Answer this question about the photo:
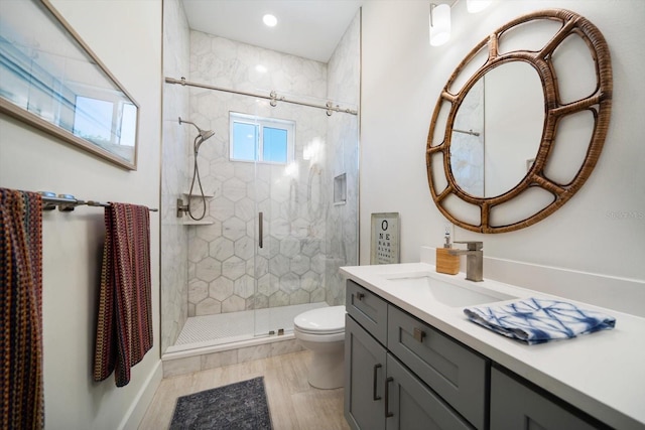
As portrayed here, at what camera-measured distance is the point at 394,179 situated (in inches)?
65.1

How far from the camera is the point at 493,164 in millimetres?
1013

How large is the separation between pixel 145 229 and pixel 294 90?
7.43 feet

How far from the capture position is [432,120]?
1295 millimetres

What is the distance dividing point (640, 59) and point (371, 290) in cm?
103

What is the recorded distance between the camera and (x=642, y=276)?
2.03ft

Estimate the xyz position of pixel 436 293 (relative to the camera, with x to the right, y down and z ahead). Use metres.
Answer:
(0.52, 0.36, 1.08)

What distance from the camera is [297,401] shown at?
142 cm

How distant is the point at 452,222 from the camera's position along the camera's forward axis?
117 centimetres

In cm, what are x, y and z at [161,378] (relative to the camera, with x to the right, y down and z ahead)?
(-109, 111, 161)

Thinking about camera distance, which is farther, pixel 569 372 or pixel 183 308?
pixel 183 308

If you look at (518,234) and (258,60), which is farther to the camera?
(258,60)

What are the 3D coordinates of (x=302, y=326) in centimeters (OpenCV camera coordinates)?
(-12, 69, 146)

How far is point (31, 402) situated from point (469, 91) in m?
1.71

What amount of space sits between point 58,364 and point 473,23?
6.66ft

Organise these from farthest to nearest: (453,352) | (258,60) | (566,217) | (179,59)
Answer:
(258,60), (179,59), (566,217), (453,352)

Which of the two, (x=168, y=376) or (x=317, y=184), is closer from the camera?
(x=168, y=376)

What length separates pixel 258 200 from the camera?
82.8 inches

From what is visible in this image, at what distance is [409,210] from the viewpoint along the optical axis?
1488 millimetres

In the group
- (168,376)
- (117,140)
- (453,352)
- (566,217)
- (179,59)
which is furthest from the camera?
(179,59)

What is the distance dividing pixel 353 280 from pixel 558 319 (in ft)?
2.31

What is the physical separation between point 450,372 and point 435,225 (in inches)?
32.3

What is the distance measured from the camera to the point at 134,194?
4.06ft
